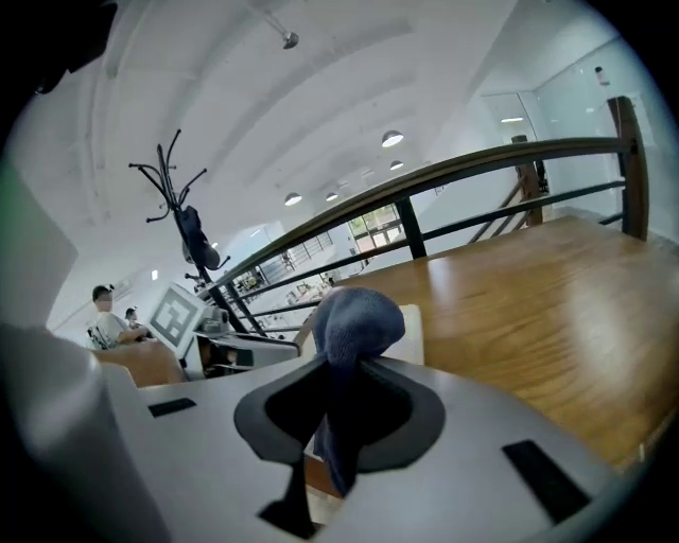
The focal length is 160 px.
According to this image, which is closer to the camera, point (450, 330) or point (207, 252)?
point (450, 330)

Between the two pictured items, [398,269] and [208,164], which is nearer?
[398,269]

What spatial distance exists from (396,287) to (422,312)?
0.143 metres

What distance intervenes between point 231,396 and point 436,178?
0.678m

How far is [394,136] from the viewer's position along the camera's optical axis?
125.07 inches

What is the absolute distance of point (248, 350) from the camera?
0.160 m

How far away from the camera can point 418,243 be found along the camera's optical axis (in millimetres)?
592

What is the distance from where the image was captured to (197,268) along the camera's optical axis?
0.596 m

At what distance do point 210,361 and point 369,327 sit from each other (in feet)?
0.643

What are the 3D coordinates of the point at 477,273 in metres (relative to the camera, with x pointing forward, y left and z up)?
(0.319, -0.328, 0.003)

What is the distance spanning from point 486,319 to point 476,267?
7.67 inches

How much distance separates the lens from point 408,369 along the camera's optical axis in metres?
0.075

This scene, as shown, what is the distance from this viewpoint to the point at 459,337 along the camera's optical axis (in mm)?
206

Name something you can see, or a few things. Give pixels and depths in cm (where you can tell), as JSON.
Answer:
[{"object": "coat stand", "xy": [183, 219]}, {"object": "telephone", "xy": [415, 332], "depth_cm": 19.0}, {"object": "seated person", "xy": [106, 309]}, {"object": "dark blue cloth", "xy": [357, 323], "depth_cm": 10.0}]

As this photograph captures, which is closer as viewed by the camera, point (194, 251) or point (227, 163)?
point (194, 251)

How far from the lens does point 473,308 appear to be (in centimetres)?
24.0

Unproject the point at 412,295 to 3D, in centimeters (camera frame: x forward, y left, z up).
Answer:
(37.3, -17.3, -5.1)

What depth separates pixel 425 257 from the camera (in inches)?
21.05
